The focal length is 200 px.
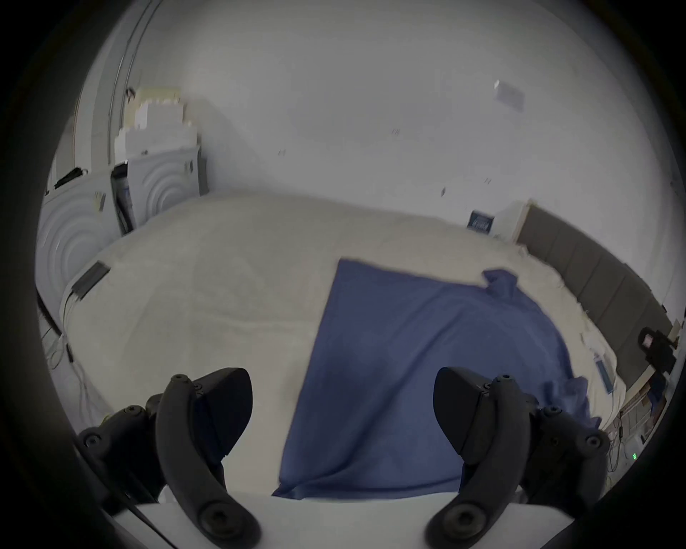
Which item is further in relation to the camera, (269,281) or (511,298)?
(511,298)

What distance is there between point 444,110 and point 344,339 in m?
1.234

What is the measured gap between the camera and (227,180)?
116.2 centimetres

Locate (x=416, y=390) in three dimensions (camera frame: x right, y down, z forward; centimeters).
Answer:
(10.8, 17.1, 25.9)

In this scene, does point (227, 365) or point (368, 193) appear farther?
point (368, 193)

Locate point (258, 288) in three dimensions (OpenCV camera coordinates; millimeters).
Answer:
(-177, 27, 396)

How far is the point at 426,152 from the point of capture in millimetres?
930

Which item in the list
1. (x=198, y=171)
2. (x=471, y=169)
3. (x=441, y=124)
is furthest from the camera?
(x=198, y=171)

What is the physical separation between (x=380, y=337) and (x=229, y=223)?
2.124ft

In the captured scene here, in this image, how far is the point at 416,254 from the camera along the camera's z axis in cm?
61.6

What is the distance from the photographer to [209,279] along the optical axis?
393mm

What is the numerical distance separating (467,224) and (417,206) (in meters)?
0.354

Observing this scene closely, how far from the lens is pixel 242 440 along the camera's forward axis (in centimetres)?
16.9

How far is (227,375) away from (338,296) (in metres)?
0.339

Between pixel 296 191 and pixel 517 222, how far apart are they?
148.1 centimetres

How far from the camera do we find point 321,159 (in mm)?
1042

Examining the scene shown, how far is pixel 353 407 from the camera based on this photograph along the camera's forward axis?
231 millimetres

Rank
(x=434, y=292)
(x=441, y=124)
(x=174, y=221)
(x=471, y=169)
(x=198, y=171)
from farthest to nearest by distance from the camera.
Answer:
(x=198, y=171) → (x=471, y=169) → (x=441, y=124) → (x=174, y=221) → (x=434, y=292)

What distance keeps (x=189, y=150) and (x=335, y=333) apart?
1408mm

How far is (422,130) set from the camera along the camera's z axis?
86.8 centimetres

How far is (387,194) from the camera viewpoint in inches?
43.24

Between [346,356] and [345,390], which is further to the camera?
[346,356]

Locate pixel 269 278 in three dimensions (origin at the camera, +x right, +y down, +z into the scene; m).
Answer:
(-0.162, 0.008, 0.427)
